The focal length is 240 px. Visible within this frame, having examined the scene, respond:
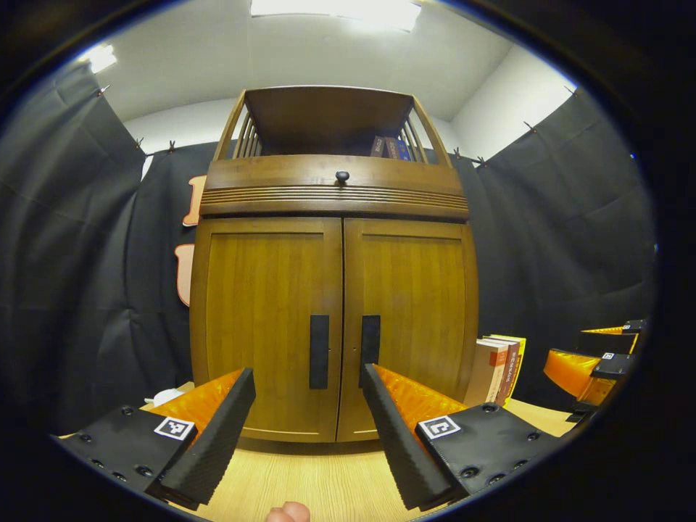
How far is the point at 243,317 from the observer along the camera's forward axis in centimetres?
37.4

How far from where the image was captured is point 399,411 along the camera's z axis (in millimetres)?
89

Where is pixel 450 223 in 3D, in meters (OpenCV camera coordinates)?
(0.223, -0.089, 0.460)

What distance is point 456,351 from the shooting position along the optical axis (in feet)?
1.29

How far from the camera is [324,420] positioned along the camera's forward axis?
36.5cm

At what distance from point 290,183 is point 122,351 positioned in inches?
41.99

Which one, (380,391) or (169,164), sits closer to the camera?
(380,391)

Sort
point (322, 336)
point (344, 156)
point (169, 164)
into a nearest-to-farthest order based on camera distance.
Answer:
point (322, 336)
point (344, 156)
point (169, 164)

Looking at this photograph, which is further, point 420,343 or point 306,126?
point 306,126

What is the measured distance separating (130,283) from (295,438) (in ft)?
3.34

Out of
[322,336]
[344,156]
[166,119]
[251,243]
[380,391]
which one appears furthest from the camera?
[166,119]

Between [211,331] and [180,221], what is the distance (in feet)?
2.69

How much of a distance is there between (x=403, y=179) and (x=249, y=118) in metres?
0.66

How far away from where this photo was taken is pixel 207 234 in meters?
0.39

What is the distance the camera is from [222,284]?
378 mm

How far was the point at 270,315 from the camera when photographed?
0.38 meters

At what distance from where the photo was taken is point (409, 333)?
0.41 m

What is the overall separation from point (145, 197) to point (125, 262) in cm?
42.5

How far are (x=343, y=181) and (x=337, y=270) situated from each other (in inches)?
7.70

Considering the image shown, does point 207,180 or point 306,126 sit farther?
point 306,126

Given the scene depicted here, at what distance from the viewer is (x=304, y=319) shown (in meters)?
0.39

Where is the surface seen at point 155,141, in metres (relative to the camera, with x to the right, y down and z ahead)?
(-1.802, -1.394, 1.396)

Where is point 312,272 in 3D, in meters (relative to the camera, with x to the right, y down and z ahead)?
(-0.063, 0.024, 0.408)
